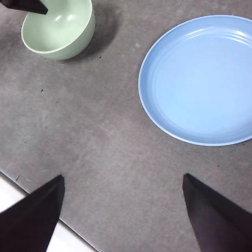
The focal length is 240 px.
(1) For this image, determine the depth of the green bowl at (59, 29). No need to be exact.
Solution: 44cm
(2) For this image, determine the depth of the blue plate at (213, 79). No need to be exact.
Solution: 35cm
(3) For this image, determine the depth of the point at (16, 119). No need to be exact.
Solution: 42cm
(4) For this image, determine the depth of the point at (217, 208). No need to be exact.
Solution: 9cm
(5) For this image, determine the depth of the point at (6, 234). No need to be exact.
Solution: 7cm
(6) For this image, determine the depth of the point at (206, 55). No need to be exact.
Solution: 36cm
